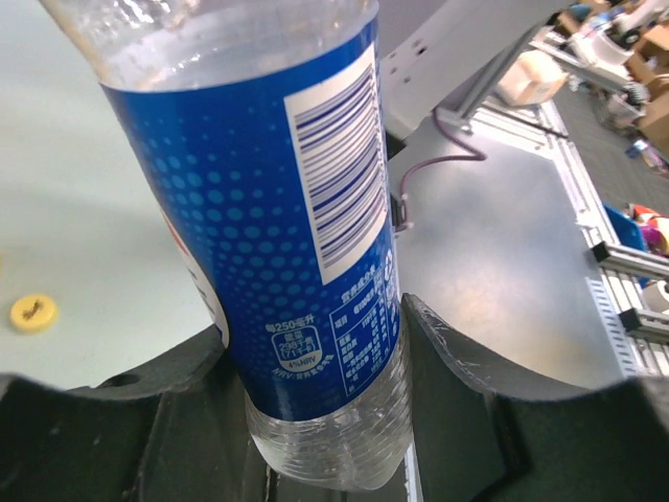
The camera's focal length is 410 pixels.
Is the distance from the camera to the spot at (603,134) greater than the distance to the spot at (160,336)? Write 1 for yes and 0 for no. 1
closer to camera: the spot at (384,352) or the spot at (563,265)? spot at (384,352)
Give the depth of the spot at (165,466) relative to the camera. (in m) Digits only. 0.066
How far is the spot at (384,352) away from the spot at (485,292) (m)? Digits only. 0.464
